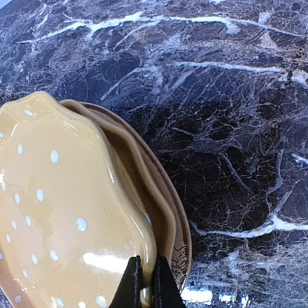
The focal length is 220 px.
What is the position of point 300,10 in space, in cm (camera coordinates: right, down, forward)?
(11.9, -11.5, 12.3)

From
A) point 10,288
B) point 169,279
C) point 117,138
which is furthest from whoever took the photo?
point 10,288

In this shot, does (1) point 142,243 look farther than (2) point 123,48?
No

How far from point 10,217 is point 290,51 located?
264 millimetres

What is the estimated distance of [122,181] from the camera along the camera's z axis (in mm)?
90

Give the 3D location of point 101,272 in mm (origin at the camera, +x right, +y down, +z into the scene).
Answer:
(-30, 69, 112)

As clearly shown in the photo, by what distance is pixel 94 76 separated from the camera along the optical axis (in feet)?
0.605

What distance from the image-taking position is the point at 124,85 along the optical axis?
0.173 m

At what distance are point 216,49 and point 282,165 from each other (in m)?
0.096

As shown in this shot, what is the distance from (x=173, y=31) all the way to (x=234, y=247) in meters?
0.172

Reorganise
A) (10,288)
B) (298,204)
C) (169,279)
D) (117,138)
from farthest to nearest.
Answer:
(10,288) > (298,204) > (117,138) > (169,279)

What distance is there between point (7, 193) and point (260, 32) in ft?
0.802

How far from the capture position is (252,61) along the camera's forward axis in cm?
13.9

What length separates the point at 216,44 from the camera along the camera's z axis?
5.84 inches

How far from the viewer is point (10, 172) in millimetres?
155

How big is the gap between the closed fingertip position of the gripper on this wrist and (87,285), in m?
0.056

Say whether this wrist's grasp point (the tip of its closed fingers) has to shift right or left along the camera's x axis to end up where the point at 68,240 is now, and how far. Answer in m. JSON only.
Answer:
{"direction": "left", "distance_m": 0.051}

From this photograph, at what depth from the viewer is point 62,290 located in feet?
0.427

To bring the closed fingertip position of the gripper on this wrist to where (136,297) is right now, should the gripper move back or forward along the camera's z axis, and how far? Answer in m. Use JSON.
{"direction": "back", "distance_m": 0.032}

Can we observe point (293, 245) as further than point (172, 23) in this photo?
No

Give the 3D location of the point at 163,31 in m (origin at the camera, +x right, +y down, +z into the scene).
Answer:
(0.008, -0.102, 0.164)

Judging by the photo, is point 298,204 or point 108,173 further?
point 298,204

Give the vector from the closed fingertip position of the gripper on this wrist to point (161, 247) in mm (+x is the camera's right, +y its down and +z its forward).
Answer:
(6, -12, -4)

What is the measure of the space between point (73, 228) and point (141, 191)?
55mm

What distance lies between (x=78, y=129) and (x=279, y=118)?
0.417 feet

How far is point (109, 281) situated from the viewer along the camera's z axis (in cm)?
11.0

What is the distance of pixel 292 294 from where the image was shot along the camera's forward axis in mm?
118
